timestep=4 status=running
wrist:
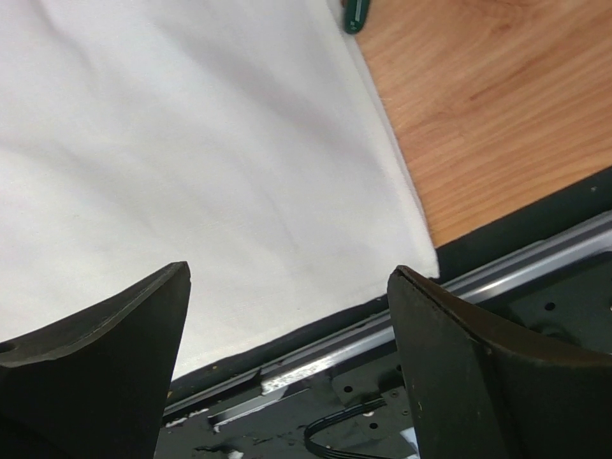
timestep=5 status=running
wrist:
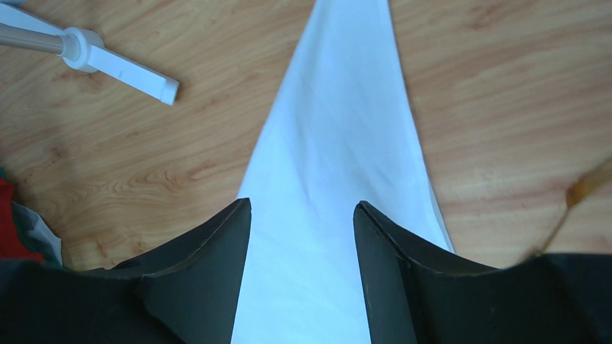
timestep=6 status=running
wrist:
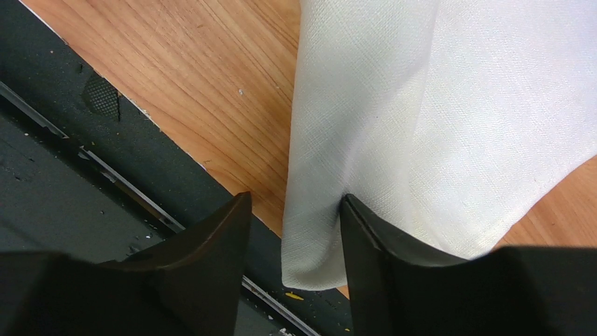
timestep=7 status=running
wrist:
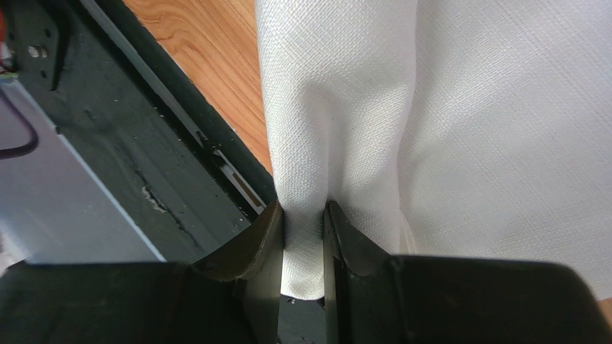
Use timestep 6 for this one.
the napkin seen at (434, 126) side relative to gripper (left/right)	right
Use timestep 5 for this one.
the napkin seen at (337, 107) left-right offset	right 39mm
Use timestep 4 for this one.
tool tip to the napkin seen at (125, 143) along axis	105mm
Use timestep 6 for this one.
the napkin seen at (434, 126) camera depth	157mm
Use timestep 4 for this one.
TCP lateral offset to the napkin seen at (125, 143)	left 94mm
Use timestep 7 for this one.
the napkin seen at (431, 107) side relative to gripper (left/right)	right
